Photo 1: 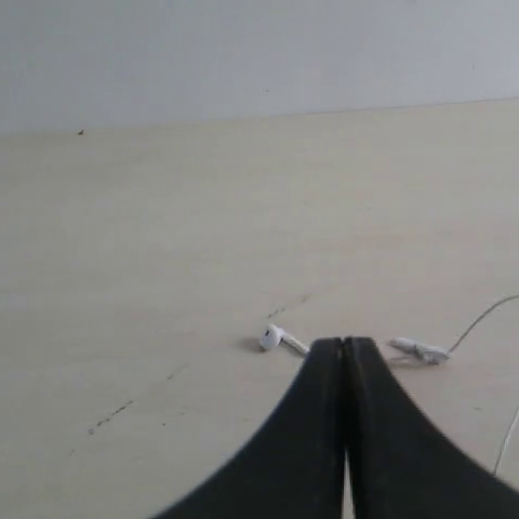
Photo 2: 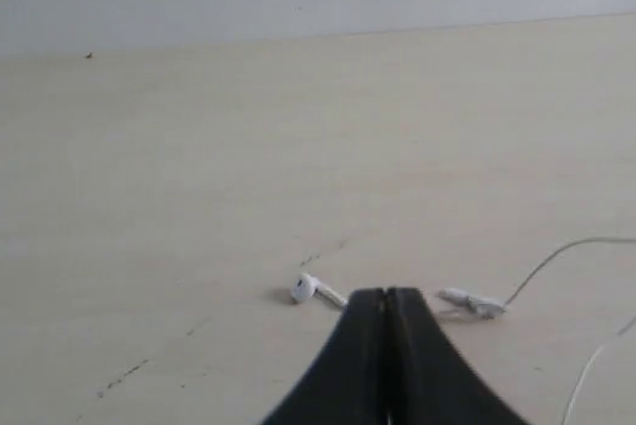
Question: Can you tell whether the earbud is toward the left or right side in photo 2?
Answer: Right.

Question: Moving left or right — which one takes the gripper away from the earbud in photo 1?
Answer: Left.

